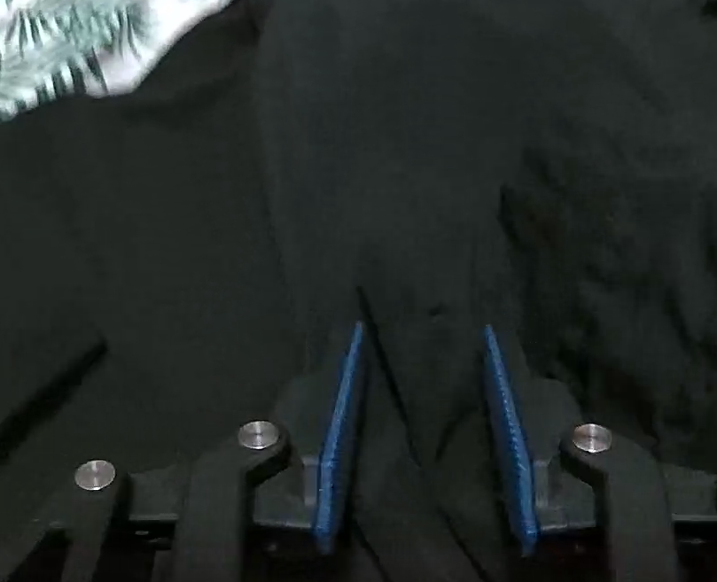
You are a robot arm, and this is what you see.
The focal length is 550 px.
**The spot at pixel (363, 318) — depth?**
12.8 centimetres

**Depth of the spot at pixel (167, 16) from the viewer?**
23.7 centimetres

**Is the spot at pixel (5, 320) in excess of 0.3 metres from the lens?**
no

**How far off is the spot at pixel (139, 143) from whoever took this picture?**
16.7 centimetres

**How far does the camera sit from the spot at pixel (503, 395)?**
9.4 centimetres

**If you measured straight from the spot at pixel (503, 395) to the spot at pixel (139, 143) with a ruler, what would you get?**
14.0 centimetres

